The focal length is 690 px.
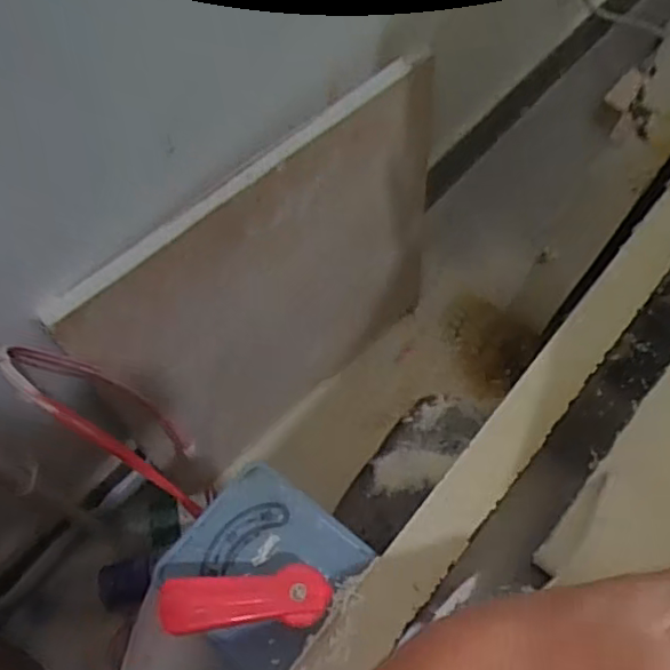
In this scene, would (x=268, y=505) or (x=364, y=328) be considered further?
(x=364, y=328)

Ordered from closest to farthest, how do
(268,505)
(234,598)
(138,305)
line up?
(234,598) < (268,505) < (138,305)

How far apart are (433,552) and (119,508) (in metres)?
0.568

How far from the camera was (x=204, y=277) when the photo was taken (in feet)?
2.210

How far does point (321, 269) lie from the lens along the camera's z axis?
32.80 inches

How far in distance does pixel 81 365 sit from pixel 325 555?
372 mm

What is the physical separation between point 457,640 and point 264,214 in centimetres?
49.8

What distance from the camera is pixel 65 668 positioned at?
0.824 meters

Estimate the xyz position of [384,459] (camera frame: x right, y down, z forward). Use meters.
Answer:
(0.044, 0.111, 0.616)

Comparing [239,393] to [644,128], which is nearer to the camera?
[644,128]

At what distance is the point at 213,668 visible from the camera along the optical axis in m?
0.452

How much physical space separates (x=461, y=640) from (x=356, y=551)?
0.147m

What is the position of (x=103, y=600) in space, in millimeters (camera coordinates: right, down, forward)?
(-286, 329, 853)

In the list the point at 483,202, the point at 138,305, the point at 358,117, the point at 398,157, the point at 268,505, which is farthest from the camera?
the point at 483,202

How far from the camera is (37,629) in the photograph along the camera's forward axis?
2.609ft

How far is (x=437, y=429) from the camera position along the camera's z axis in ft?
2.059

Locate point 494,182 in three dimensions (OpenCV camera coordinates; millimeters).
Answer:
(287, -275, 1242)

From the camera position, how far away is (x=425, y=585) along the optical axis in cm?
37.2

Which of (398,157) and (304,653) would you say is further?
(398,157)

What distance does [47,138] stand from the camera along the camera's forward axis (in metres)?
0.571

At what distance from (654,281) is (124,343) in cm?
45.9

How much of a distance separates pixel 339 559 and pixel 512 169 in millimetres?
1022

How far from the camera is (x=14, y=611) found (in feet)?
2.516
